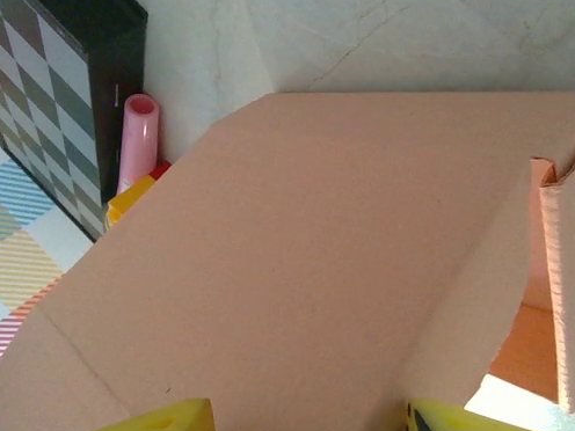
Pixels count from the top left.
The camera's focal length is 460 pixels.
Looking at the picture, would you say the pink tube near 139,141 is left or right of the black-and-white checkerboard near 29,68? right
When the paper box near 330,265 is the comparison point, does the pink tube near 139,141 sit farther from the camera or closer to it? farther
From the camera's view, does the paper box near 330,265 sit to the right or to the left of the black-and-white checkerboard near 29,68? right
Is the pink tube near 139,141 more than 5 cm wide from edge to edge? no
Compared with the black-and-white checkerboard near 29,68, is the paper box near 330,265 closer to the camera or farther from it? closer
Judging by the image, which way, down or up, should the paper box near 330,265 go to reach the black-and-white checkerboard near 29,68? up
